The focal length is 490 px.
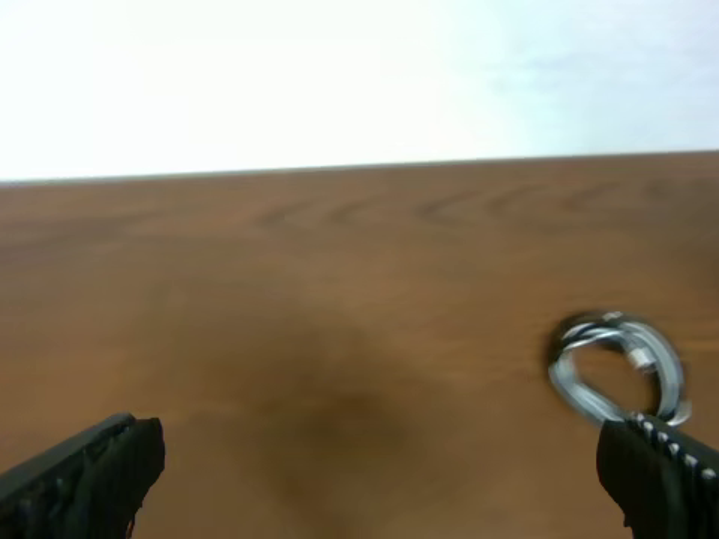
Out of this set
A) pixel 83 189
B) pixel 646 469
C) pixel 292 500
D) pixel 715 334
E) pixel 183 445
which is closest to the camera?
pixel 646 469

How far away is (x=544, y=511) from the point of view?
1.262ft

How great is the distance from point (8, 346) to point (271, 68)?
398mm

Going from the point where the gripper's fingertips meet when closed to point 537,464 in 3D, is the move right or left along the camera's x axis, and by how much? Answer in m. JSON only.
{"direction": "right", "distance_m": 0.149}

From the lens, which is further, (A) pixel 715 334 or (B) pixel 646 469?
(A) pixel 715 334

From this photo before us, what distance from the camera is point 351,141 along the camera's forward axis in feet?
2.134

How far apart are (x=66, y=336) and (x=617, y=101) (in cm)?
72.3

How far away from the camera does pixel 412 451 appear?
1.367 ft

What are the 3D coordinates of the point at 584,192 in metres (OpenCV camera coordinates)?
(0.311, -0.106, 0.654)

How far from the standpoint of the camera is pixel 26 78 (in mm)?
554

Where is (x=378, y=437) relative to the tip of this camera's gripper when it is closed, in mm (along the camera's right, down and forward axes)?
(13, 113, 329)

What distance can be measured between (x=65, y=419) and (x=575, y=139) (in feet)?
2.292

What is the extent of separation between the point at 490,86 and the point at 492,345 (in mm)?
336

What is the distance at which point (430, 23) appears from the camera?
21.61 inches

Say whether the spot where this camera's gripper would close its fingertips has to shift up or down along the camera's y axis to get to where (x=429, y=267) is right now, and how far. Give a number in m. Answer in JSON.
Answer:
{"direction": "up", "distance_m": 0.036}

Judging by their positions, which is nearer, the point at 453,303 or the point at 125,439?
the point at 125,439

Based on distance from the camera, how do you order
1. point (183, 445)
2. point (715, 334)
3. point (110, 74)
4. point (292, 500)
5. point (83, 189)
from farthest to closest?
point (83, 189), point (110, 74), point (715, 334), point (183, 445), point (292, 500)

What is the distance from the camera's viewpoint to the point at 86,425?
0.430m

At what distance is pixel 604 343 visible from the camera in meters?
0.490

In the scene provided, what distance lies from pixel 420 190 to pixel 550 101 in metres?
0.212

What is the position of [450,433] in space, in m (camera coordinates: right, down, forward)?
(0.081, 0.145, 0.427)

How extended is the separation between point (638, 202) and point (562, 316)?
0.828 feet

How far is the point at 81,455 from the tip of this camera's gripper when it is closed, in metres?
0.051

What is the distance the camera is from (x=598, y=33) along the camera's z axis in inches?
22.63

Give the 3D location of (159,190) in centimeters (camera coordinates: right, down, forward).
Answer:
(-25.6, -10.1, 63.7)

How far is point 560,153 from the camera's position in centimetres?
70.1

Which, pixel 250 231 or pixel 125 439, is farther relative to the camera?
pixel 250 231
